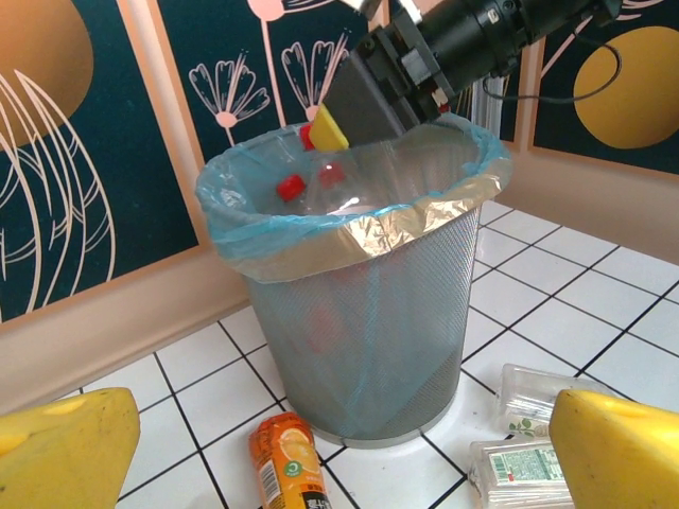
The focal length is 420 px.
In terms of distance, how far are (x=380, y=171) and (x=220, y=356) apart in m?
0.333

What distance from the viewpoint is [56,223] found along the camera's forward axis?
0.511 meters

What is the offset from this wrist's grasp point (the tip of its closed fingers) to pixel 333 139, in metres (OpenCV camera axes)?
(-0.004, -0.114, 0.191)

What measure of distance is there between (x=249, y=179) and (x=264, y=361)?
256mm

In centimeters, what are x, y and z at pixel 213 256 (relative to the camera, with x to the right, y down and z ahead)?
(-19.2, -0.1, 65.1)

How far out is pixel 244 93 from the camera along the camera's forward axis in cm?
58.3

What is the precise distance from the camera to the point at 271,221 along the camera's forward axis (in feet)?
0.914

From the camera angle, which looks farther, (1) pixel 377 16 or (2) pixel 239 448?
(1) pixel 377 16

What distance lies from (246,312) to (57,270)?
10.21 inches

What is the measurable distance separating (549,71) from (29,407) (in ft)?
3.183

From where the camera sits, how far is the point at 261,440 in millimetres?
400

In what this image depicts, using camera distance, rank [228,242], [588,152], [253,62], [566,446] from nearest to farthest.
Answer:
[566,446]
[228,242]
[253,62]
[588,152]

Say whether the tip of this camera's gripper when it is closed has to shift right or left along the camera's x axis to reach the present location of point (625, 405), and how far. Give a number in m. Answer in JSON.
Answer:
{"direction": "right", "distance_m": 0.055}

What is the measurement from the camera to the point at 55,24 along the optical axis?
441mm

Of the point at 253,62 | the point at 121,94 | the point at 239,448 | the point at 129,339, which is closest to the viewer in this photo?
the point at 239,448

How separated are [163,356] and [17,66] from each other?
387mm

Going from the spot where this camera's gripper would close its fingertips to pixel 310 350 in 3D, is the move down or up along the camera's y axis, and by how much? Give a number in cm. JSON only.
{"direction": "down", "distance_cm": 4.5}

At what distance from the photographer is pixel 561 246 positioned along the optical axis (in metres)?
0.706

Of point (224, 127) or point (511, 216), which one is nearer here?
point (224, 127)

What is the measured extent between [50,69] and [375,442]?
0.530 meters

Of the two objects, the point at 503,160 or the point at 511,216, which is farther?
the point at 511,216

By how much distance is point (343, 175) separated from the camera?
1.610 ft

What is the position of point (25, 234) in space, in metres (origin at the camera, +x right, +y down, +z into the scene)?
(-0.373, -0.026, 0.497)

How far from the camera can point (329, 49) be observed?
0.630m

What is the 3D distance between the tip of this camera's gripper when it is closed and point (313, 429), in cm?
39.2

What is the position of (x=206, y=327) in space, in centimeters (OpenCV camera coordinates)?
(-20.0, 10.7, 63.8)

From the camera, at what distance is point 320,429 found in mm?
441
